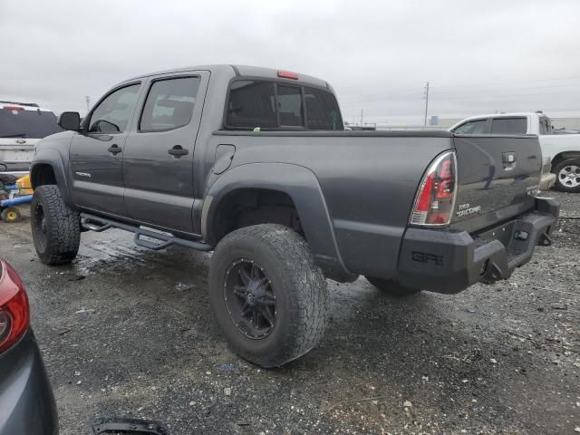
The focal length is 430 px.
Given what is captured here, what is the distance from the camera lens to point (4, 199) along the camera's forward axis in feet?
24.4

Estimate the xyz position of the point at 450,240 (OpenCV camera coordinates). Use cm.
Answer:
(77, 11, 206)

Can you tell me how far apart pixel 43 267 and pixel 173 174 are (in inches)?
103

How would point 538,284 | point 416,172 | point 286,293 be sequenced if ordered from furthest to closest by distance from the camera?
point 538,284
point 286,293
point 416,172

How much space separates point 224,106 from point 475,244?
200 centimetres

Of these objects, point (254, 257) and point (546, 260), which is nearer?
point (254, 257)

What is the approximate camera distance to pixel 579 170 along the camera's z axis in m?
10.0

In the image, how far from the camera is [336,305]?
3.83 metres

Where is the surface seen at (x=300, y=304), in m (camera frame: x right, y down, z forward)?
(0.06, 0.50, 2.48)

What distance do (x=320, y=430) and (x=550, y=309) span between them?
102 inches

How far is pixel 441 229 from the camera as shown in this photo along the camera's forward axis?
2.13m

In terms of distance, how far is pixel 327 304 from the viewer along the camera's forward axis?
2.69 meters

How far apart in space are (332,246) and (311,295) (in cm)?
32

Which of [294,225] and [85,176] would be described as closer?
[294,225]

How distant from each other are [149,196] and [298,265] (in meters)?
1.70

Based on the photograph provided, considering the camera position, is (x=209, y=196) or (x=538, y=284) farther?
(x=538, y=284)

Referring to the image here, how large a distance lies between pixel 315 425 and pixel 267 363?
55 cm

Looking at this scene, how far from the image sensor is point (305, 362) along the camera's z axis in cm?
288

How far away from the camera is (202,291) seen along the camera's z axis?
416 centimetres

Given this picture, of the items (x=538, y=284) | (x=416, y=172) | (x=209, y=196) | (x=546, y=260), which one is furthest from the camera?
(x=546, y=260)

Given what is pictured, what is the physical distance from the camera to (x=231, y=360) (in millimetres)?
2906

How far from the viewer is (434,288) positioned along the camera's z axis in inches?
87.0

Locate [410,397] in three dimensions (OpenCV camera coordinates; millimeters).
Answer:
(704, 1047, 2502)
